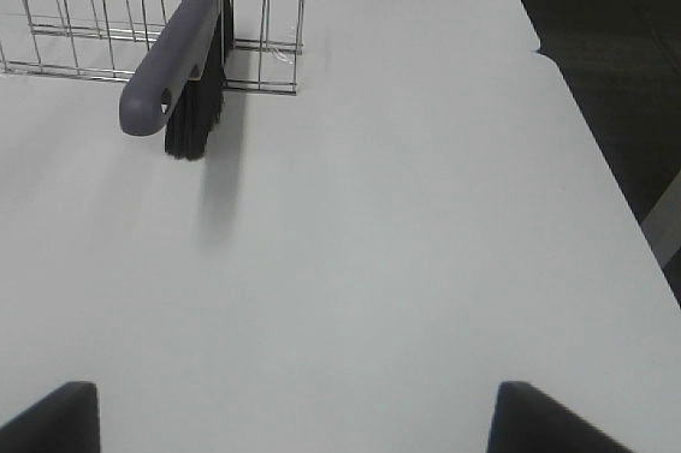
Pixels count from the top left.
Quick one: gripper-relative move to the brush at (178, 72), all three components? left by 2.8 inches, up by 2.0 inches and forward by 12.9 inches
